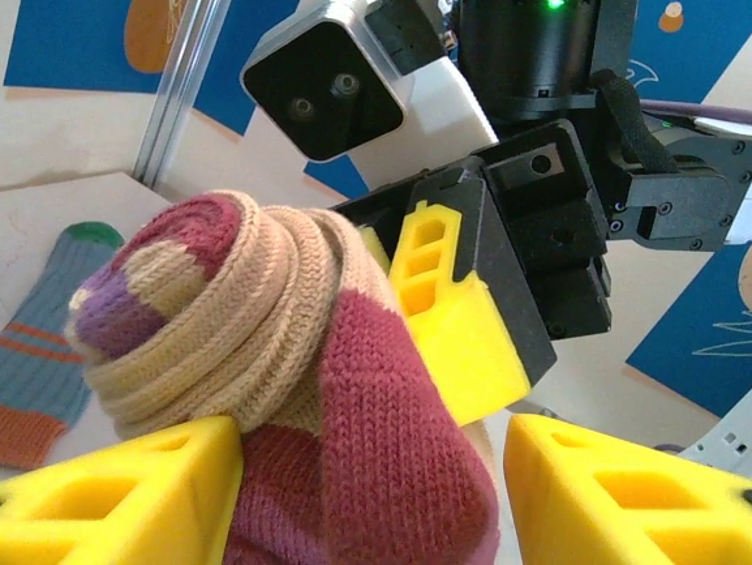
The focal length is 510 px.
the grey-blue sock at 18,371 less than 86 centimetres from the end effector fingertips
yes
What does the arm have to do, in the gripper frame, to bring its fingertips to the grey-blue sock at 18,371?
left: 26.7 centimetres, then down: 18.3 centimetres, then forward: 24.4 centimetres
